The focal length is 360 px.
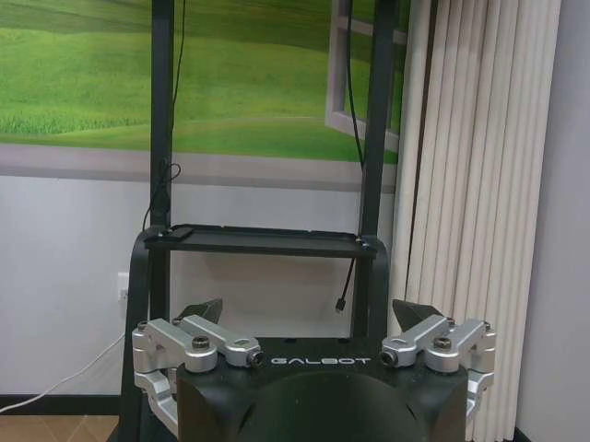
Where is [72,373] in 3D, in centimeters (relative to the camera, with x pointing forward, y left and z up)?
(103.3, 63.0, -43.4)

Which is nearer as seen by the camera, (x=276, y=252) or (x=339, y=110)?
(x=276, y=252)

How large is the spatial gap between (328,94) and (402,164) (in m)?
0.280

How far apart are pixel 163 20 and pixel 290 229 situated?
600 mm

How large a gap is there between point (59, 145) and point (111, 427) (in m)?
0.786

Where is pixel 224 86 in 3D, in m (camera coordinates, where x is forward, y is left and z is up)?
(0.958, 0.176, 0.367)

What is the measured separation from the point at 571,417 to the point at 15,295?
1455mm

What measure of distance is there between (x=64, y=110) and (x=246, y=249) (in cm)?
64.6

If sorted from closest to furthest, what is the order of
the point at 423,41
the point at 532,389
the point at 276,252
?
the point at 276,252
the point at 423,41
the point at 532,389

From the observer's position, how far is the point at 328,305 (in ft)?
3.494

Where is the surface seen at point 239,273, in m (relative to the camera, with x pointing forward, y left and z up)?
(1.031, 0.146, -0.141)

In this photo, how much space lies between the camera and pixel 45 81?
92.0 centimetres

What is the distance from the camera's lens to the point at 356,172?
3.341ft

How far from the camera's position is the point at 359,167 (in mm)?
1017

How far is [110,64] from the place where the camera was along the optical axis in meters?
0.927

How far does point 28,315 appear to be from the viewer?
1.001 m

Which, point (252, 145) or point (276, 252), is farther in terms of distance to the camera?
point (252, 145)

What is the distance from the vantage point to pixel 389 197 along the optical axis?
1.032 metres

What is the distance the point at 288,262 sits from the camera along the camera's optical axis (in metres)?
1.038

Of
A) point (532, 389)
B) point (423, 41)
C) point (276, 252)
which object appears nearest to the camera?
point (276, 252)

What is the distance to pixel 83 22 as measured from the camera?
90.8cm

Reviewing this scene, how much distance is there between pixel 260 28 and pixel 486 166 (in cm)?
68.0

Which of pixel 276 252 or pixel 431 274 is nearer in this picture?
pixel 276 252
